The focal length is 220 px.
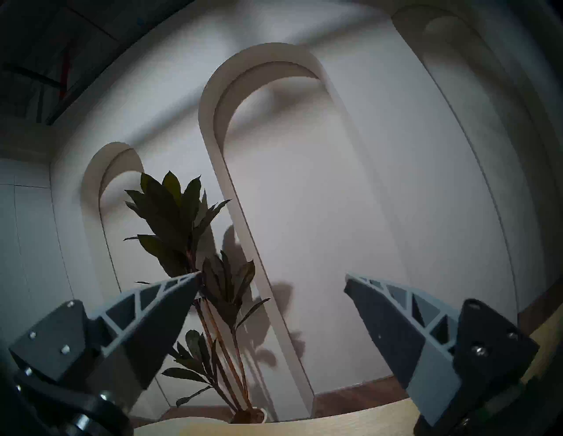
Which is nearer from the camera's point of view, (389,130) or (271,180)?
(389,130)

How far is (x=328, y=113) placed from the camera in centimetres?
124.6

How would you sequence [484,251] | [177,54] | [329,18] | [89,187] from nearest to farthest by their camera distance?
[484,251], [329,18], [177,54], [89,187]

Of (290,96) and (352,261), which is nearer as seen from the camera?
(352,261)

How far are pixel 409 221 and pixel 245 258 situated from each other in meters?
0.86

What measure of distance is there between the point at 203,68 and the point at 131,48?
0.91m

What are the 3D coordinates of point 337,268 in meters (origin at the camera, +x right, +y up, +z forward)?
(0.347, -0.302, 1.230)

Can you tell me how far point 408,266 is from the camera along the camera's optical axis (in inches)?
41.84

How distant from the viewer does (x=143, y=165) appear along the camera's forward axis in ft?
4.44

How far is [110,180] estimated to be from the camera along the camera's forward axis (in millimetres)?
1695

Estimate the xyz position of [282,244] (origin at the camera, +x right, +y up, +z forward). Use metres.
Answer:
(0.029, -0.170, 1.318)

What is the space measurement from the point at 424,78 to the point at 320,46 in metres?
0.59

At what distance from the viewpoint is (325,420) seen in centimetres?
28.0

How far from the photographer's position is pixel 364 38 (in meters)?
1.03

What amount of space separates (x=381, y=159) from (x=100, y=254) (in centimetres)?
218.3

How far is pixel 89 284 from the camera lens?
1.51 metres

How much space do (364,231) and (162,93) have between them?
1.59 m

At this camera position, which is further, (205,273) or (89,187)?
(89,187)

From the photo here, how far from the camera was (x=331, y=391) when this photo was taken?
1.21 m

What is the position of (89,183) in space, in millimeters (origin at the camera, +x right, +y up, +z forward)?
(-1620, 287, 1617)

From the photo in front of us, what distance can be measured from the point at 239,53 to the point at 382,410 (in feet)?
5.46

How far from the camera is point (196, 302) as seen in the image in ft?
3.36

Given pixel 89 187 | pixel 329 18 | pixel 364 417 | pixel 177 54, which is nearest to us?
pixel 364 417
